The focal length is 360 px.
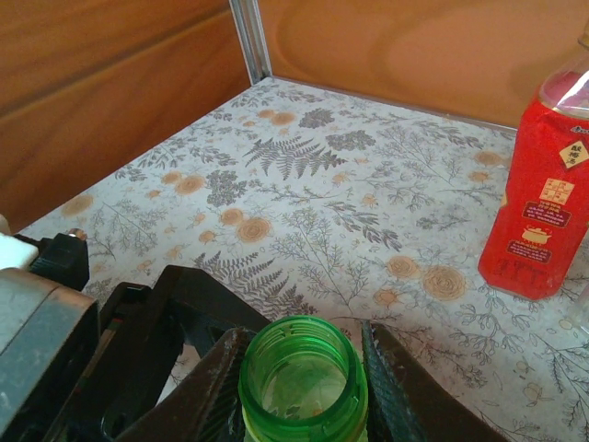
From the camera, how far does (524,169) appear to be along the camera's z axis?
0.776 ft

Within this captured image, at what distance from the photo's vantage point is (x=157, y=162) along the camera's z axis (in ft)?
1.88

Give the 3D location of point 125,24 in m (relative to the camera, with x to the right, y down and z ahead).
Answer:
(-0.273, -0.321, 0.569)

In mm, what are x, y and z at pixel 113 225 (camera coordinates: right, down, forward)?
(-245, 1, 478)

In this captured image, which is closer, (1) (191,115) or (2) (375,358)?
(2) (375,358)

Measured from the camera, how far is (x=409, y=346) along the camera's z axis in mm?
295

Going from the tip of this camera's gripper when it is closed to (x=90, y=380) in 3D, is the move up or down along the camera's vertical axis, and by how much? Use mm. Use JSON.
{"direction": "down", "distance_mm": 23}

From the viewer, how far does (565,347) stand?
0.27m

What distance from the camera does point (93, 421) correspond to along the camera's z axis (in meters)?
0.12

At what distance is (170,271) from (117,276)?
0.29m

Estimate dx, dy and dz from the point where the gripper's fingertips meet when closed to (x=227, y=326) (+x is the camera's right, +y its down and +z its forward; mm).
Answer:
(-30, 10, 52)

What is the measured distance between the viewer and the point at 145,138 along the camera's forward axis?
2.184ft

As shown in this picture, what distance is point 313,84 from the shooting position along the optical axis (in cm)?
72.0

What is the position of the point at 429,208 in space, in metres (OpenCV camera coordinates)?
(0.149, -0.018, 0.400)

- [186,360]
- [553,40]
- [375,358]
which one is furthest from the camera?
[553,40]

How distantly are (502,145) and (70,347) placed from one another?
50.4 cm

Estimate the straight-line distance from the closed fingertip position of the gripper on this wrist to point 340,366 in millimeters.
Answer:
12

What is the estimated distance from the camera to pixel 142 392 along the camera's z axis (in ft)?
0.44

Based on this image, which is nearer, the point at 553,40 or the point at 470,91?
the point at 553,40

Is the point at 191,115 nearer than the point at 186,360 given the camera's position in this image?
No

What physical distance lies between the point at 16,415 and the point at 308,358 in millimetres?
68

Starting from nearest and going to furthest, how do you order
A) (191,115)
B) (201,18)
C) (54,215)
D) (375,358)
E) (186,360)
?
(375,358) → (186,360) → (54,215) → (201,18) → (191,115)

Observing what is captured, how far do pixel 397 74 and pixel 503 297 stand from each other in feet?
1.36

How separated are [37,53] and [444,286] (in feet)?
1.99

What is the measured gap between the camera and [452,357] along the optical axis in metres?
0.28

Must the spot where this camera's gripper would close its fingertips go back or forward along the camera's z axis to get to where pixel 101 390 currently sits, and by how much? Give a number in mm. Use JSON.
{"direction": "forward", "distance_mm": 26}

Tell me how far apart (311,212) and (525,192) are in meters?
0.23
